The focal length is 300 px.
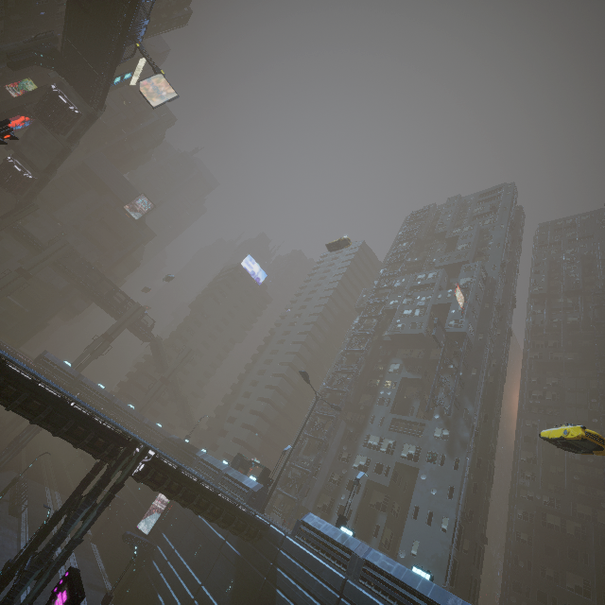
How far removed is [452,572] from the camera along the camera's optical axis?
93.5 feet

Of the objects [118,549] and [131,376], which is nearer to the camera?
[118,549]

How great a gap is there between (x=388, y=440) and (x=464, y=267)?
30537 millimetres

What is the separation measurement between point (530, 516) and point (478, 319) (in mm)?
30308

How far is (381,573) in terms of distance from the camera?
730 inches

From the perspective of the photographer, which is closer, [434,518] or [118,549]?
[434,518]

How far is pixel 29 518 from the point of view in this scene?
1298 inches

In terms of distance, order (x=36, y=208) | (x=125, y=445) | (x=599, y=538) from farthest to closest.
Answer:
(x=36, y=208), (x=599, y=538), (x=125, y=445)

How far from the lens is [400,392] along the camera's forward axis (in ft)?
147

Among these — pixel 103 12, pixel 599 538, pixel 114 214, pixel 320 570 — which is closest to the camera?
pixel 320 570

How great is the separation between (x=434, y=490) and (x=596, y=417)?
36931 millimetres

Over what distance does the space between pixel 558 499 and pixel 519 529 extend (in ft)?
23.7

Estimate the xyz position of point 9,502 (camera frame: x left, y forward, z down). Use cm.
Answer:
(3228, 3338, 2206)

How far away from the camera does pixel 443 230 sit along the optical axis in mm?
65000

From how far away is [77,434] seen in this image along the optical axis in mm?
17109

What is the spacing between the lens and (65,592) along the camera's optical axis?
46.8 feet

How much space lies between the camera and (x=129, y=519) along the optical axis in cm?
3616

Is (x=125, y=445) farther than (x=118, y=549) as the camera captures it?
No

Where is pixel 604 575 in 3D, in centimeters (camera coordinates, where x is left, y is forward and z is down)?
(-3729, 3734, 3367)

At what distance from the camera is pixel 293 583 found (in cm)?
2047

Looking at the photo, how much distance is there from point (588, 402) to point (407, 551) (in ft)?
142

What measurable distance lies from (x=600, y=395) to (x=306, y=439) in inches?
1903

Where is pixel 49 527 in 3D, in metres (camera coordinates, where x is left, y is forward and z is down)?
(15.07, 18.03, 13.38)
